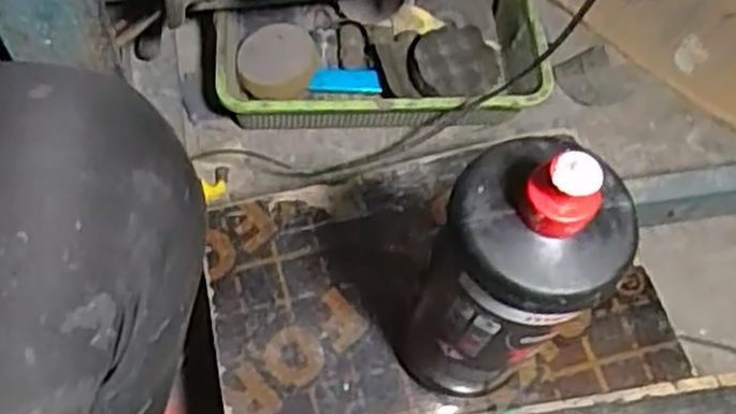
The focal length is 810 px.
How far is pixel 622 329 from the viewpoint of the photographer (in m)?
0.605

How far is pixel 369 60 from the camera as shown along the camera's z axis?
84.0 cm

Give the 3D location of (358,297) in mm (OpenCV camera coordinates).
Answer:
(-9, 64, 596)

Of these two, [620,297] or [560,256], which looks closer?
[560,256]

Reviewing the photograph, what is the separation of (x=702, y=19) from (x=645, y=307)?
455 millimetres

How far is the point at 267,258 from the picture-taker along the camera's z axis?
599 millimetres

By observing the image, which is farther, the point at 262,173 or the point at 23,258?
the point at 262,173

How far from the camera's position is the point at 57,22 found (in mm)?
294

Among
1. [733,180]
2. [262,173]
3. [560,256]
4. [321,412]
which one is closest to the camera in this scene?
[560,256]

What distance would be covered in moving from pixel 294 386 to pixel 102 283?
12.03 inches

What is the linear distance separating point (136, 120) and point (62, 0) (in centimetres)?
5.2

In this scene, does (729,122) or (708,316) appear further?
(729,122)

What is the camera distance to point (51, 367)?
0.905 feet

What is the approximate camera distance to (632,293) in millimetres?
612

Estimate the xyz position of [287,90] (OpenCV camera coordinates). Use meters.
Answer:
(-0.082, -0.118, 0.813)

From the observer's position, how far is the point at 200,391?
2.463ft

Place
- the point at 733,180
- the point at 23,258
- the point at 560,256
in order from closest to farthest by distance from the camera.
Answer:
the point at 23,258
the point at 560,256
the point at 733,180

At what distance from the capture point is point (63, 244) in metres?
0.260

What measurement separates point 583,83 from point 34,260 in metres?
0.719

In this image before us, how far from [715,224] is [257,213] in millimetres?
471

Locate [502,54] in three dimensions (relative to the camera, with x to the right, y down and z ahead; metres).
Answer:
(0.138, -0.160, 0.865)

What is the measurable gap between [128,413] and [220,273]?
0.249 m

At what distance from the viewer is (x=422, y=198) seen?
62.5cm
